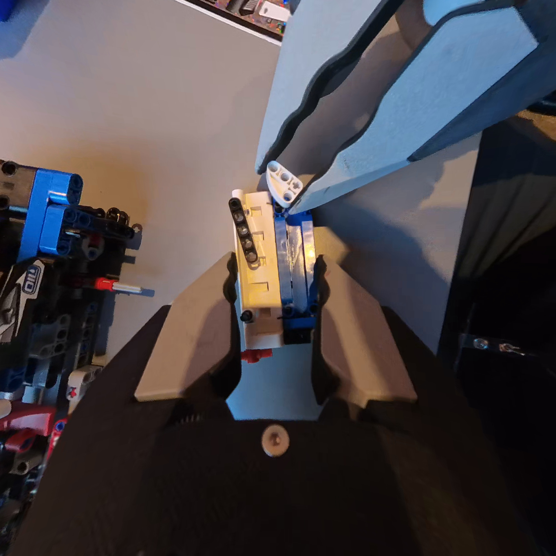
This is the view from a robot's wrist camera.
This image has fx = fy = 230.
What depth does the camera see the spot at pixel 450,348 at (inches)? 9.1 inches
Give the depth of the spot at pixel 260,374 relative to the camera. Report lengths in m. 0.151 metres
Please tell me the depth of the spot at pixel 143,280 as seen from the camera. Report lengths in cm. 15.3 centimetres
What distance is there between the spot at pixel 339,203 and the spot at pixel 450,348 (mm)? 192 millimetres
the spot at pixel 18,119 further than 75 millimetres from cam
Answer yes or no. Yes
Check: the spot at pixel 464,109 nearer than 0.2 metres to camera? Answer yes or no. Yes
